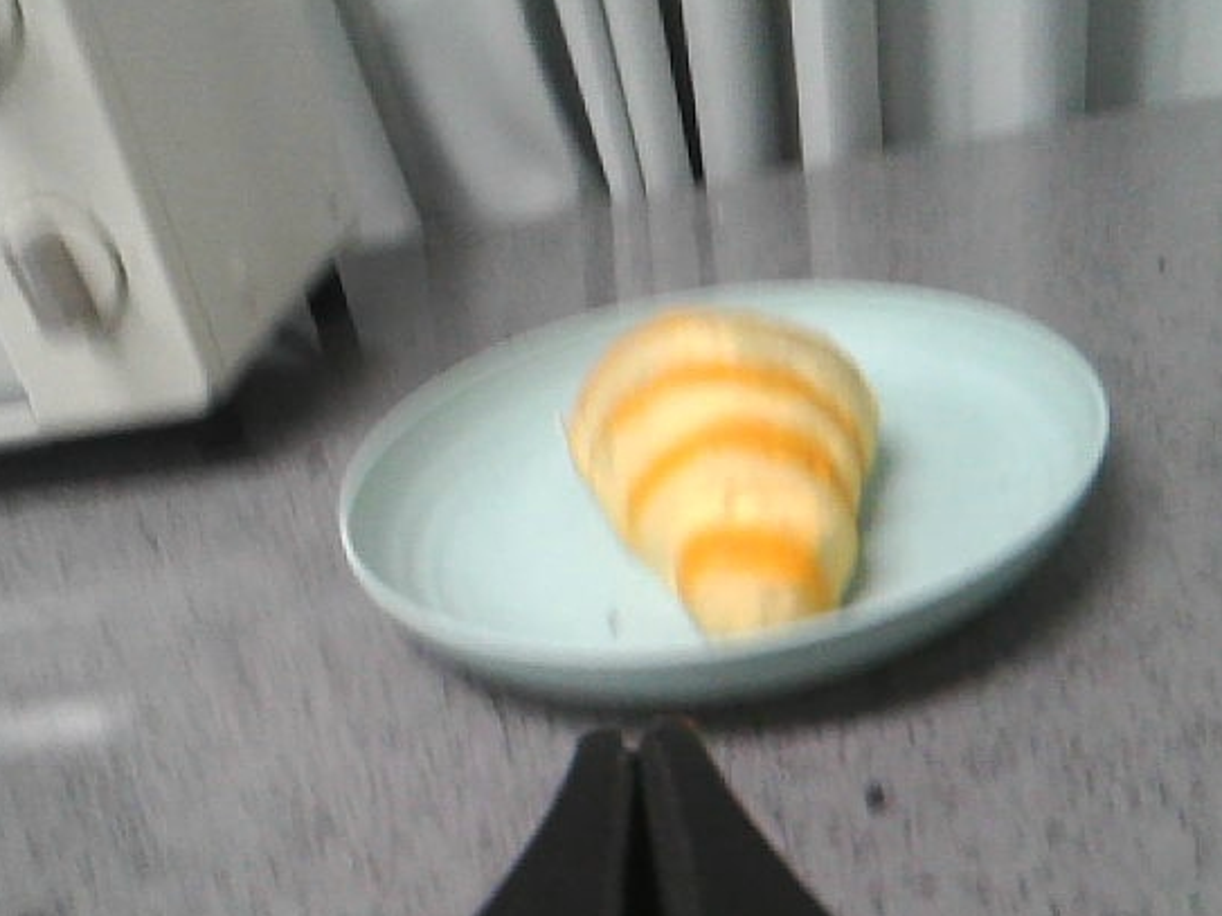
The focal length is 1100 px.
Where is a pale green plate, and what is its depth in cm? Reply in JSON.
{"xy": [478, 536], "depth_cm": 31.7}
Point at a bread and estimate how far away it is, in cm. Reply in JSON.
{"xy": [721, 424], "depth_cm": 26.7}
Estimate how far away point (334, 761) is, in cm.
24.7
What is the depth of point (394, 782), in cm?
23.8
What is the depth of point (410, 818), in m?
0.23
